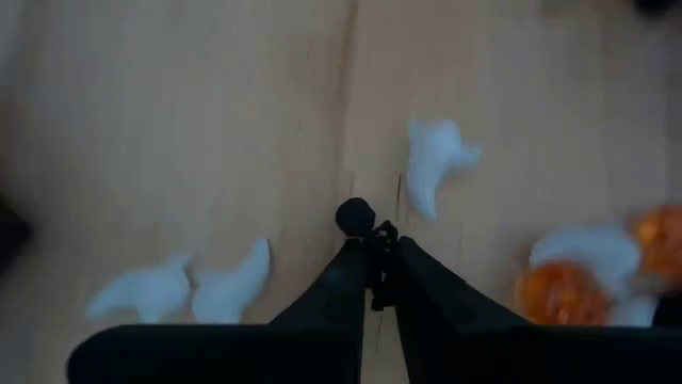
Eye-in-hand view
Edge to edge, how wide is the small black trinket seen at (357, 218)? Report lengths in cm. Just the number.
1.2
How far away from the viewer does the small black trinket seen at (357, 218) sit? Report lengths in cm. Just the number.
10.6
